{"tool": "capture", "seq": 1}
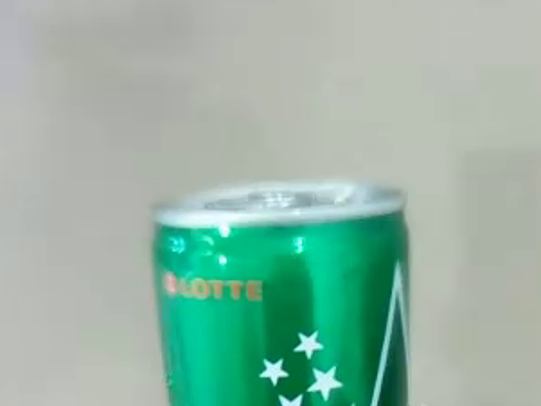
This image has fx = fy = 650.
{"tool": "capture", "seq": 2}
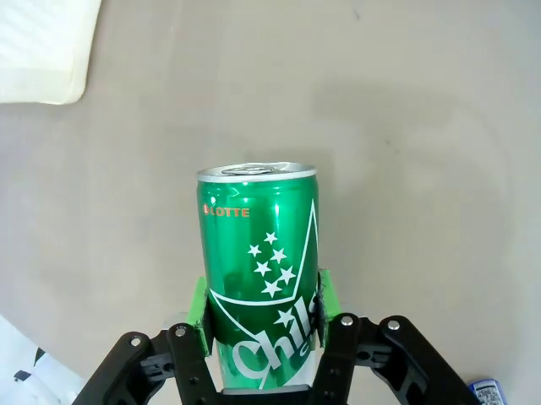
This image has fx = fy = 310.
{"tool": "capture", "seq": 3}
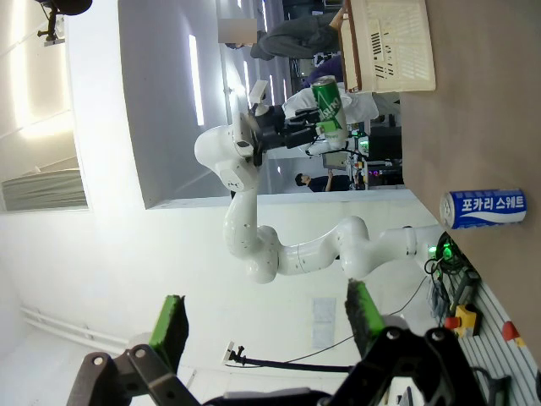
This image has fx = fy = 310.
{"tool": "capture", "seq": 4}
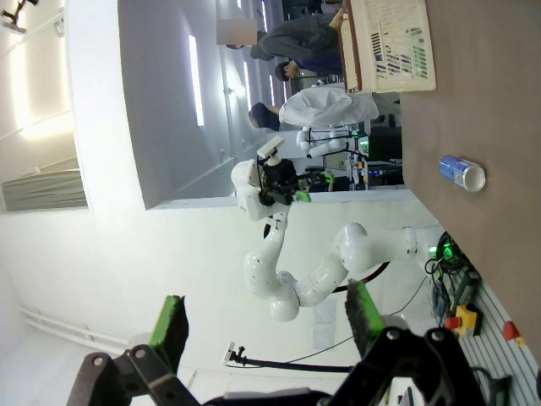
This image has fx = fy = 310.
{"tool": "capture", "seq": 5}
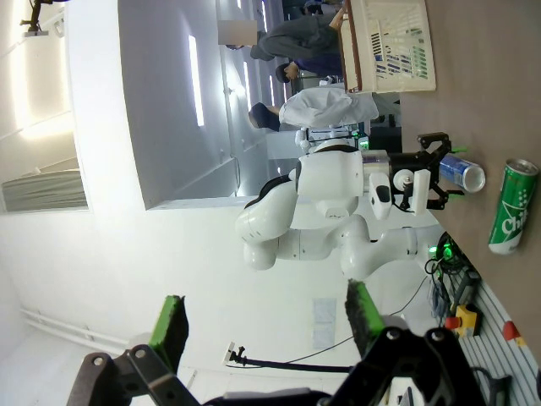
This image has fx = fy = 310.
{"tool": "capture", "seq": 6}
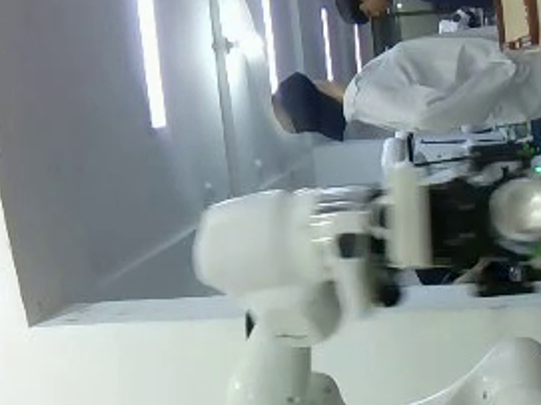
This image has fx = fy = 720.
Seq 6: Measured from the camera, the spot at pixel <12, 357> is 2.312m away.
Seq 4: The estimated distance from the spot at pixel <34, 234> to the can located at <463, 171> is 3.672m.
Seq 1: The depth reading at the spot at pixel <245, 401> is 0.109m.
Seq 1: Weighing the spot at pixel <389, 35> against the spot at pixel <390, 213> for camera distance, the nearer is the spot at pixel <390, 213>.
